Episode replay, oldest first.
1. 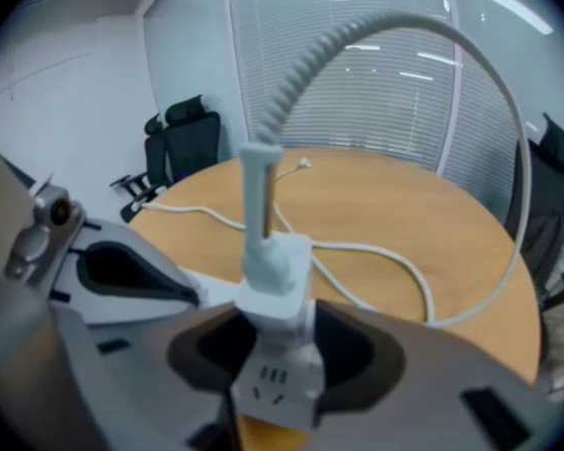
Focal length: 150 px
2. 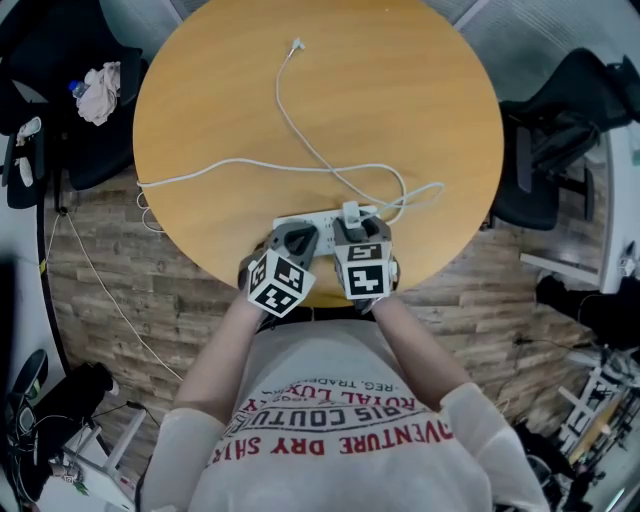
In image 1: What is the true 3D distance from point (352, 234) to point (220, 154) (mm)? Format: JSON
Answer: {"estimate_mm": 1214}
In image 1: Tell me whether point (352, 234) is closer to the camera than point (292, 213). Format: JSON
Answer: {"estimate": true}
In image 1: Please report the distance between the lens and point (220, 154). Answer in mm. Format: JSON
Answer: {"estimate_mm": 1098}
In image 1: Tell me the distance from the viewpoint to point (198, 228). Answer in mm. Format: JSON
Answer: {"estimate_mm": 247}
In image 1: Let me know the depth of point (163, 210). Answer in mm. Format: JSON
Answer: {"estimate_mm": 318}
